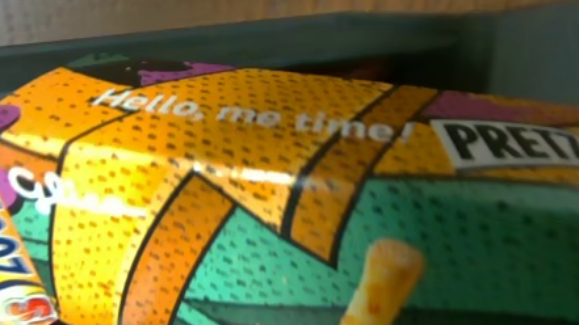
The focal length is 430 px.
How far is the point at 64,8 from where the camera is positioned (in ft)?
0.473

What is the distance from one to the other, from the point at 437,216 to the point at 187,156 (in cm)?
3.1

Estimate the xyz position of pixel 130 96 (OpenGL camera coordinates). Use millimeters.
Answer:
(-24, 10, -66)

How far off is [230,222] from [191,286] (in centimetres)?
1.1

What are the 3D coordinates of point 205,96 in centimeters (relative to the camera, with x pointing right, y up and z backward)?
(-1.3, 1.0, -6.6)

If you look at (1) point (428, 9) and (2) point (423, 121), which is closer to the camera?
(2) point (423, 121)

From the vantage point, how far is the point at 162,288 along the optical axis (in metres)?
0.058

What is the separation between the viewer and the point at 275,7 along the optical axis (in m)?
0.158

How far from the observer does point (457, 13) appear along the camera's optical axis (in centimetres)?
17.4

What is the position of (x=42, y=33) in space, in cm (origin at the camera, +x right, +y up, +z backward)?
(-8.3, 4.3, -14.5)

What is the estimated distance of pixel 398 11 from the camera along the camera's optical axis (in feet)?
0.553

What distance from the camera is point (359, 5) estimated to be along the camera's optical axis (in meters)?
0.164

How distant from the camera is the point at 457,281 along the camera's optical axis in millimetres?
50

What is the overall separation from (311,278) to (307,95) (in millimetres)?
28

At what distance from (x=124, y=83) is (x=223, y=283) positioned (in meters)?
0.037

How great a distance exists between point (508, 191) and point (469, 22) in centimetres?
15.1

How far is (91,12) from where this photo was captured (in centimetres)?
14.6

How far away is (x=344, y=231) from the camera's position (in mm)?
50

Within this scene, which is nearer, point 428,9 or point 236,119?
point 236,119
